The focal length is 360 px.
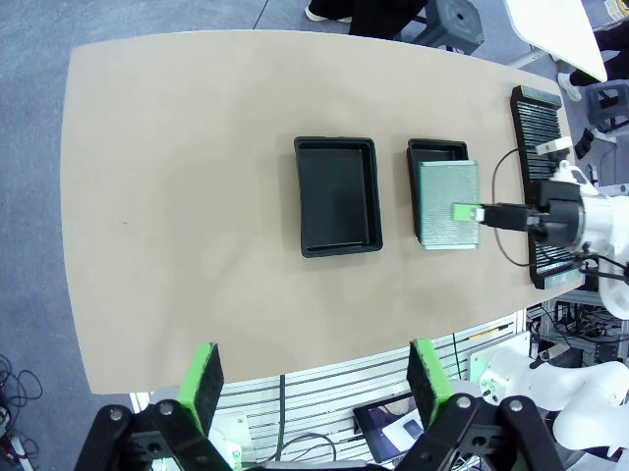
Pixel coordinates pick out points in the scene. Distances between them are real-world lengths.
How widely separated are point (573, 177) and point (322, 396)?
652 millimetres

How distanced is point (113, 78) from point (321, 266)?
477mm

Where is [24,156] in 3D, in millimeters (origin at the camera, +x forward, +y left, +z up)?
(1105, 1248, 357)

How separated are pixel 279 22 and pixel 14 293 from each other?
171.1 centimetres

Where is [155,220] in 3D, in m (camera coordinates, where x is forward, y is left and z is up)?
(0.505, 0.246, 0.030)

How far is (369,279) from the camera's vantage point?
609 mm

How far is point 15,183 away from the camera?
3.596 feet

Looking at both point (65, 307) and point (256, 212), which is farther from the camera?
point (65, 307)

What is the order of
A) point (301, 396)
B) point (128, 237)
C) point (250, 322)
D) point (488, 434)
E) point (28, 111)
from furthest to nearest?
point (28, 111), point (301, 396), point (250, 322), point (128, 237), point (488, 434)

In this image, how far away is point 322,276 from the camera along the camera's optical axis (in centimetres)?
58.4

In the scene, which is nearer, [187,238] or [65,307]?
[187,238]

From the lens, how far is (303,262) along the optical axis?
22.60 inches

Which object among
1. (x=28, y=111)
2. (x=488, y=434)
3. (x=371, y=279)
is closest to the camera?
(x=488, y=434)

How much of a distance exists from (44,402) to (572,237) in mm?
1883

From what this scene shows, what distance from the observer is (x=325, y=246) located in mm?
582

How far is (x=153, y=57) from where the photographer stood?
0.494 m

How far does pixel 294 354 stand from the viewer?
0.570 m

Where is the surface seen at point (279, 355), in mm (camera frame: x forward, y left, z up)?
(563, 61, -192)

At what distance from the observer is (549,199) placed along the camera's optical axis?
1.282 ft

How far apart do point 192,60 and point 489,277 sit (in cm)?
71.5

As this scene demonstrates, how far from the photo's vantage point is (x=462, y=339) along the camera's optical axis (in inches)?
32.56

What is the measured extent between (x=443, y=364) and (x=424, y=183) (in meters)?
0.565

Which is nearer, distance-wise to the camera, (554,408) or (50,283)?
(554,408)
